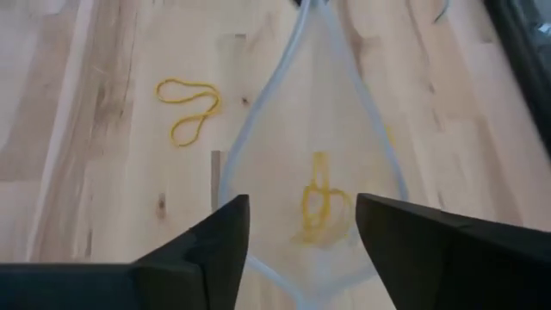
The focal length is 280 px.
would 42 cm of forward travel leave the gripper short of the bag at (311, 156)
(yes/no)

No

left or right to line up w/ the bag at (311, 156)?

Right

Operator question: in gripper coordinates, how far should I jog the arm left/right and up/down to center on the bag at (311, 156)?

Right 2.5 cm, then down 4.9 cm

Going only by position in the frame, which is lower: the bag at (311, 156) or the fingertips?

The fingertips

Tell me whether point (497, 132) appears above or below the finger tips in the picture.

Above

